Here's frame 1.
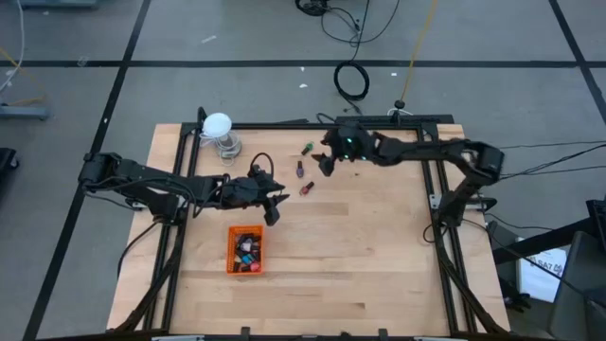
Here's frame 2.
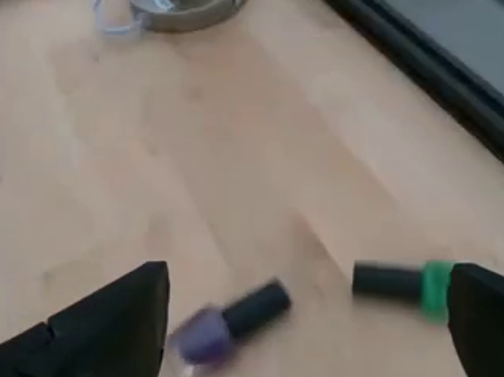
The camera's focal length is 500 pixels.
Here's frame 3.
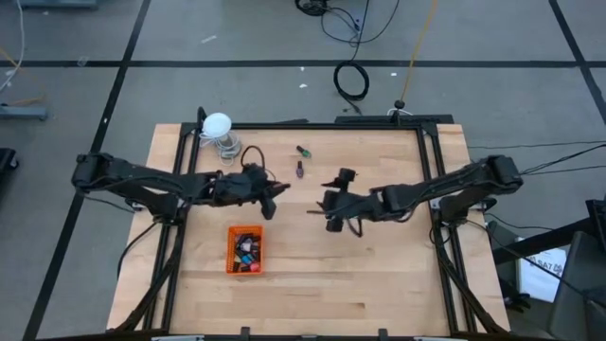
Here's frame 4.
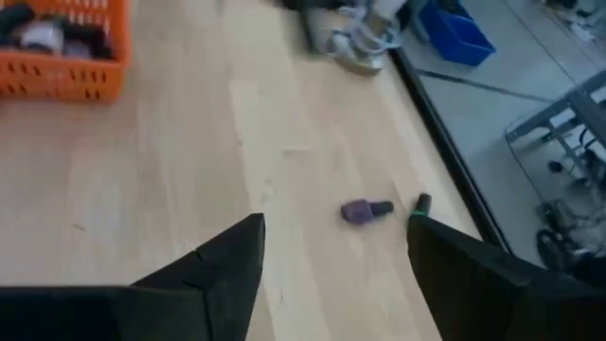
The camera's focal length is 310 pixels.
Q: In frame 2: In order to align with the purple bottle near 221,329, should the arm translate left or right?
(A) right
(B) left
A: (B)
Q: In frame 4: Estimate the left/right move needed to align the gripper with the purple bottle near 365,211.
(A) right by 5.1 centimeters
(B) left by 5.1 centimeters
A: (A)
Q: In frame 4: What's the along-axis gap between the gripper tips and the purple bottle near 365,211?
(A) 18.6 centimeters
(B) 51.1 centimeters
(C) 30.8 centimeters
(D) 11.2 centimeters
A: (A)
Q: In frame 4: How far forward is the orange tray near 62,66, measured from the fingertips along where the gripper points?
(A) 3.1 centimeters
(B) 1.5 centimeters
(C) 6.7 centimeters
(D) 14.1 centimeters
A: (D)
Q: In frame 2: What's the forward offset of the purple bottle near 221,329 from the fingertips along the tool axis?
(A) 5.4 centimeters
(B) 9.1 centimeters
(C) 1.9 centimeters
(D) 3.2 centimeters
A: (B)
